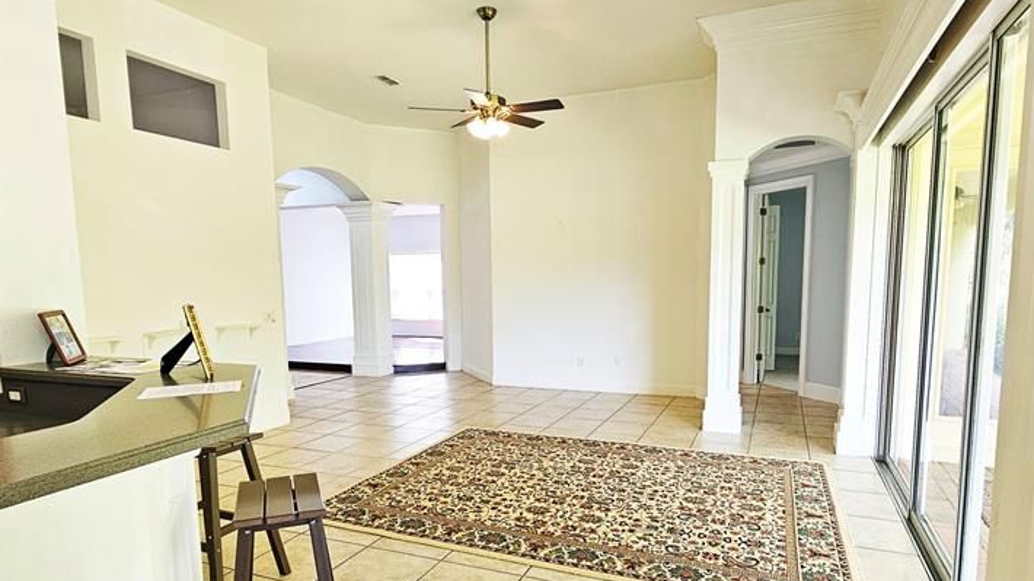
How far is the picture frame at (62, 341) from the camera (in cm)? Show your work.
Endpoints: (55, 309), (71, 366)
True size ≈ 22.9 cm
Size in the image = √((71 - 55)² + (366 - 309)²) = 59 px
Focal length ≈ 600 px
Depth = focal length × true size / size in the image = 600 × 22.9 / 59 = 232.9 cm
